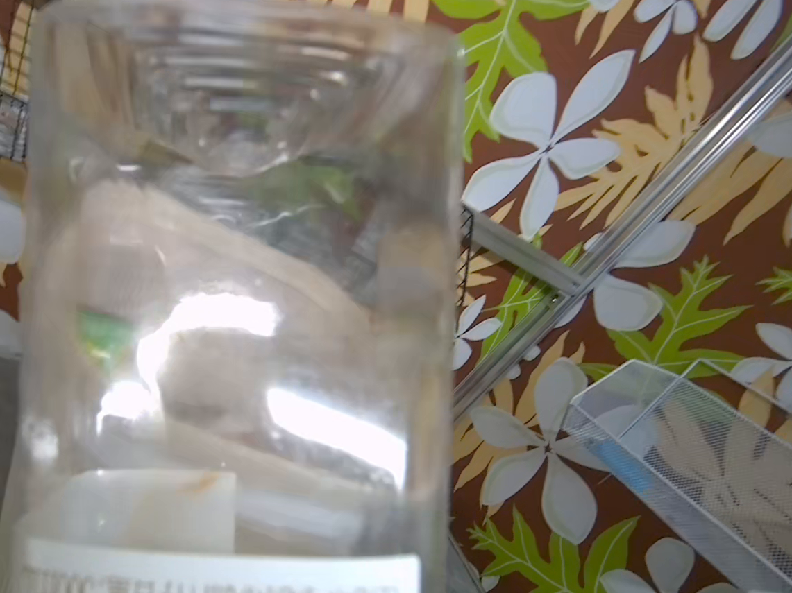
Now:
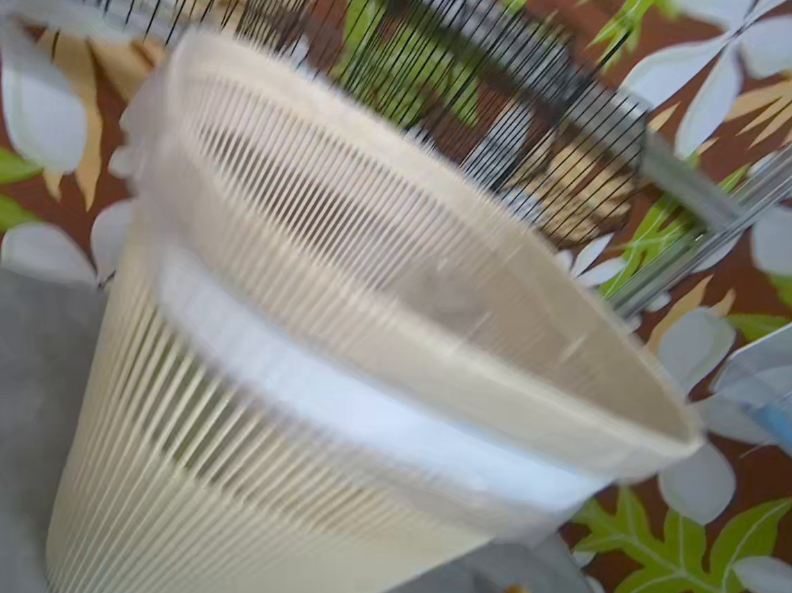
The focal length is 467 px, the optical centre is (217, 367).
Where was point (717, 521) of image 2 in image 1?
[586, 541]
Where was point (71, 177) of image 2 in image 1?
[14, 267]
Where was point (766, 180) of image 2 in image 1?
[597, 254]
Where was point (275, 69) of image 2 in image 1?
[164, 205]
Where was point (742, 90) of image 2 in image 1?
[562, 188]
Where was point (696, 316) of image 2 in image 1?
[559, 365]
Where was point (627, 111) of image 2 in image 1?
[473, 207]
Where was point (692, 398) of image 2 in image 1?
[561, 434]
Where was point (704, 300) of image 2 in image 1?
[564, 351]
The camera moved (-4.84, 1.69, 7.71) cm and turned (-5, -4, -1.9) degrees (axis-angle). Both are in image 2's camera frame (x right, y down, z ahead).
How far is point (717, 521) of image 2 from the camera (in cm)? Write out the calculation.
Same point in image 1: (586, 541)
Lens distortion: small, but non-square pixels can throw off triangulation
Depth ≈ 57.8 cm
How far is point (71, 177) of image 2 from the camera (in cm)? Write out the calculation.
Same point in image 1: (14, 267)
Lens distortion: small, but non-square pixels can throw off triangulation
Depth ≈ 48.6 cm
